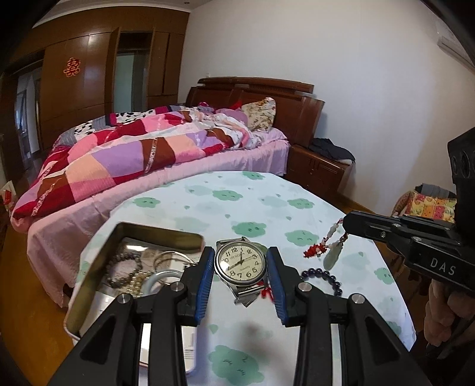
1. Give me the depth of the wristwatch at column 240, row 263. Answer in millimeters. Number only.
112
2. For a two-finger grasp, how wide is the wristwatch at column 240, row 263 in millimeters? Number only.
31
